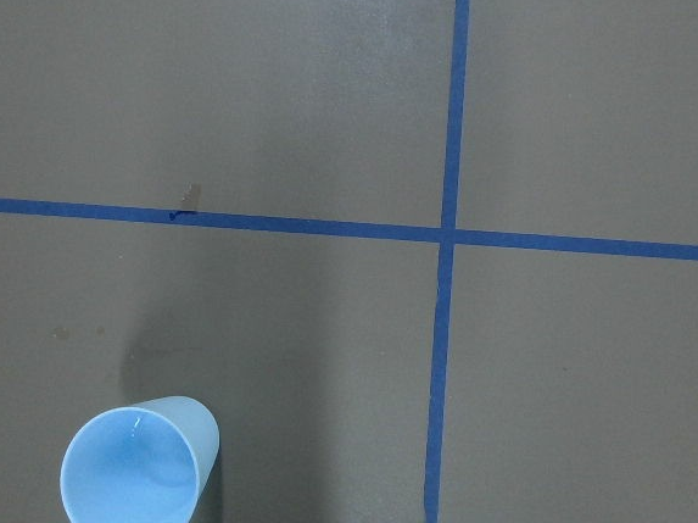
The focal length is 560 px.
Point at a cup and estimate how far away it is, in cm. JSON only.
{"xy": [137, 465], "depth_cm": 36.6}
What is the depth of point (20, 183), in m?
0.40
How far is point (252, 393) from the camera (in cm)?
38.0
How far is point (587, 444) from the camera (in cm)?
36.8
